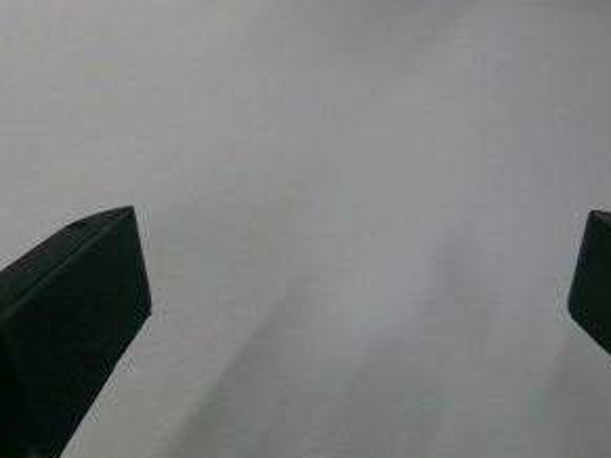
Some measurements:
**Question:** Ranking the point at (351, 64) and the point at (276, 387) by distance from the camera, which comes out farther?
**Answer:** the point at (351, 64)

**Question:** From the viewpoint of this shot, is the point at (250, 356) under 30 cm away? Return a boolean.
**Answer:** true

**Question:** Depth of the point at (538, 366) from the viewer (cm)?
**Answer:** 12.3 cm

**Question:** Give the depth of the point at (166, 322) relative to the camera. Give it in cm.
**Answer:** 13.7 cm

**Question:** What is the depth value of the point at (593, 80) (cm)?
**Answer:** 18.5 cm

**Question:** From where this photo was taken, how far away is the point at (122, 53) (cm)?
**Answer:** 21.0 cm

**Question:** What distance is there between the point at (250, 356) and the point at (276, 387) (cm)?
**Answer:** 1.2 cm

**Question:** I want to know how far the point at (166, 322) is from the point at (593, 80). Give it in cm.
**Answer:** 19.1 cm

